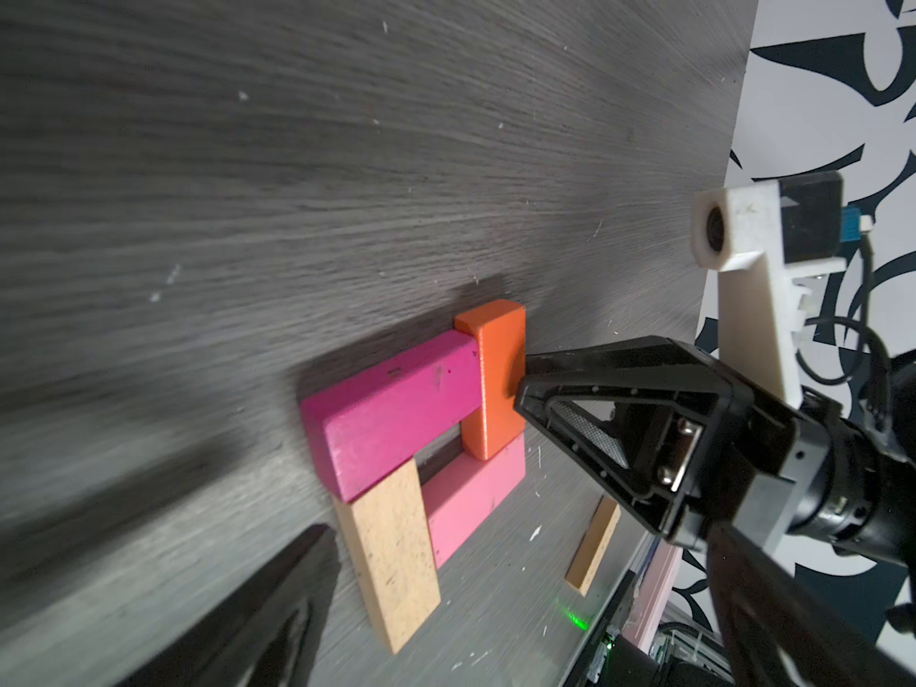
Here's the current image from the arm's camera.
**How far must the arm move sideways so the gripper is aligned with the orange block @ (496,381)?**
In the left-right direction, the orange block @ (496,381) is displaced from the claw by 6 millimetres left.

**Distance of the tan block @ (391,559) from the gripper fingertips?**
The tan block @ (391,559) lies roughly 64 millimetres from the fingertips.

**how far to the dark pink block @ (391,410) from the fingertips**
Right now, the dark pink block @ (391,410) is 53 millimetres from the gripper tips.

